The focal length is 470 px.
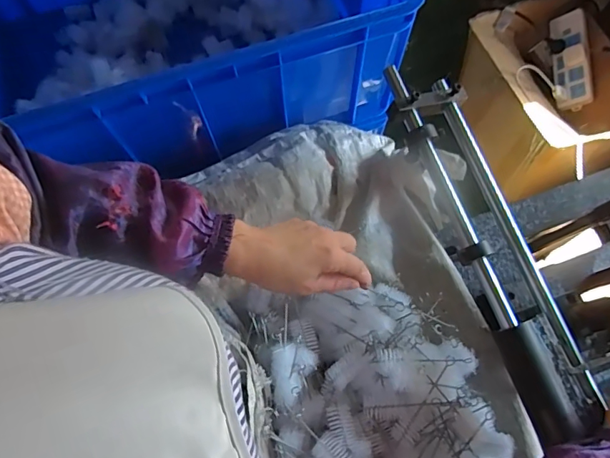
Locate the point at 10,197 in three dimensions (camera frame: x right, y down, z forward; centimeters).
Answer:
(-19.1, -2.0, 31.3)

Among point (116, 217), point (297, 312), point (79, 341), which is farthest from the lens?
point (297, 312)

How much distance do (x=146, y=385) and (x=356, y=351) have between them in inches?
12.83

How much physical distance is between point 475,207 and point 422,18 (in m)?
1.17

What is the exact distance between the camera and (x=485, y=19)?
119.7 centimetres

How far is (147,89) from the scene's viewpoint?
0.55 meters

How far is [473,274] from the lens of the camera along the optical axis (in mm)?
571

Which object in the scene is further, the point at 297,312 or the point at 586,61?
the point at 586,61

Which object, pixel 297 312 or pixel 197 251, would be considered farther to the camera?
pixel 297 312

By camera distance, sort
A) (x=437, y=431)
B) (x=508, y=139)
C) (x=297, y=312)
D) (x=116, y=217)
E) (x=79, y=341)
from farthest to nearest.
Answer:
(x=508, y=139) > (x=297, y=312) > (x=437, y=431) > (x=116, y=217) > (x=79, y=341)

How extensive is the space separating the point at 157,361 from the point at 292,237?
24.0 centimetres

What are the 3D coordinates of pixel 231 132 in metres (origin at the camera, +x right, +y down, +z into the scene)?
(-0.117, -0.153, 0.760)

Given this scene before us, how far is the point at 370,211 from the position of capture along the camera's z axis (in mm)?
582

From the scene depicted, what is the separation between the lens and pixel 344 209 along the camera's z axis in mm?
588

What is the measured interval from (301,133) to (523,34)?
892mm

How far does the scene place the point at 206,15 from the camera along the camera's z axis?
841mm

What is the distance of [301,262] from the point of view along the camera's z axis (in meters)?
0.42

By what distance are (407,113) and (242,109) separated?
31.4 centimetres

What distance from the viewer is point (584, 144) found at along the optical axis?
0.99 m

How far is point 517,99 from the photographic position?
3.476 feet

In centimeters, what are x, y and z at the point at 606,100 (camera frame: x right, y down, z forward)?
(70.3, -29.8, 109.0)

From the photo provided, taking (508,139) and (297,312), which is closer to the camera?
(297,312)

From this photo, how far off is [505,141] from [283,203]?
73.9 cm
